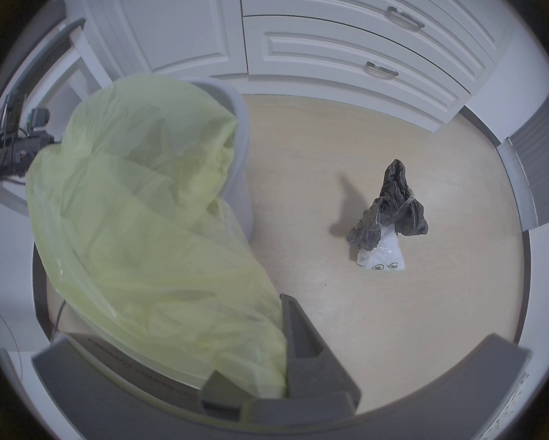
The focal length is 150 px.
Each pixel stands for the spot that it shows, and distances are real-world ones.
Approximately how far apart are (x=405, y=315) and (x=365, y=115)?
61.8 cm

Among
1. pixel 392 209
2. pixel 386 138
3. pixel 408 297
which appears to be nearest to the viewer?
pixel 392 209

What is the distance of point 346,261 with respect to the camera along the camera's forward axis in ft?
0.997

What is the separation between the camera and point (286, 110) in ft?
1.380

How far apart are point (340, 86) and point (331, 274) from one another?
1.819 ft

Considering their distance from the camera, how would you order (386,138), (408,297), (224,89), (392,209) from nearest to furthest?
(224,89) → (392,209) → (408,297) → (386,138)

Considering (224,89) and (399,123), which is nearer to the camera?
(224,89)

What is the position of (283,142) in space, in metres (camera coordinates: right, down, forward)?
(0.023, -0.204, 0.383)

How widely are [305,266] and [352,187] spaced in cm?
22.0

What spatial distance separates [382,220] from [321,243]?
0.128 m

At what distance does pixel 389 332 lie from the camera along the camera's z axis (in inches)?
10.25

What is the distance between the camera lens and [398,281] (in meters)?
0.290

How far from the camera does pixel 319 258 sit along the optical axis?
306mm

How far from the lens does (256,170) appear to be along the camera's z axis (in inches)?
14.15

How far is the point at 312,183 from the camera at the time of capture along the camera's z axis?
35.1 centimetres

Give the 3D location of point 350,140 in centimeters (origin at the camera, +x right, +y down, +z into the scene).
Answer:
(22.2, -22.9, 39.1)

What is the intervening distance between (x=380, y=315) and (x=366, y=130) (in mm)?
519

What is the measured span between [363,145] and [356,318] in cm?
45.1

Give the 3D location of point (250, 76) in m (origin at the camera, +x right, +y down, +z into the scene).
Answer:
(-0.077, -0.450, 0.375)

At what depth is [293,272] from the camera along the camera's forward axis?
299 millimetres

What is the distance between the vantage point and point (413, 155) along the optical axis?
0.389 metres

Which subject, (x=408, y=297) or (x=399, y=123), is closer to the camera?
(x=408, y=297)

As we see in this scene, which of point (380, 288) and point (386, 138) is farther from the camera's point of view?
point (386, 138)
